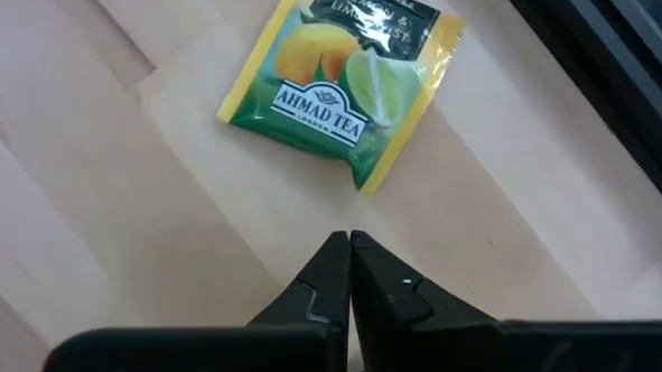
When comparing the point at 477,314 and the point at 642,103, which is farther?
the point at 642,103

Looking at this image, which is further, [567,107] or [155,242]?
[567,107]

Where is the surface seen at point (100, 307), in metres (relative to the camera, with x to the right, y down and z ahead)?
(-0.078, 0.041, 0.120)

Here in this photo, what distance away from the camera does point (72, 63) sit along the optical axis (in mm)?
126

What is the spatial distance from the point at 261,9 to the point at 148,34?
0.042 meters

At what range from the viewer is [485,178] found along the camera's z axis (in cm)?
14.4

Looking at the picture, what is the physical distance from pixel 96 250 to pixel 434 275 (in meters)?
0.121

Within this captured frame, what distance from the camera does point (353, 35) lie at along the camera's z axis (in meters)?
0.133

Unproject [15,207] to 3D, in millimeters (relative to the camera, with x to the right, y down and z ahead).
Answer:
(-106, 7, 118)

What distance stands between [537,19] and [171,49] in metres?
0.143

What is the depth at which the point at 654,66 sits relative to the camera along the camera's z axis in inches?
5.47

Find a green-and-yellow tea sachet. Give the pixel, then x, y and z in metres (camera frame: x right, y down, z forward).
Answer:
(339, 85), at (0.003, -0.035, 0.129)

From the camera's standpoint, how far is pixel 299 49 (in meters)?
0.131

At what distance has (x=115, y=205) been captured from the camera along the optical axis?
12.4cm

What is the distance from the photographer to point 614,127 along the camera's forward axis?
15.0 centimetres

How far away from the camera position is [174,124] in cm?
12.9

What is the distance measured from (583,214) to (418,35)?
0.097 m

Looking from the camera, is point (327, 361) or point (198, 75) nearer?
point (327, 361)
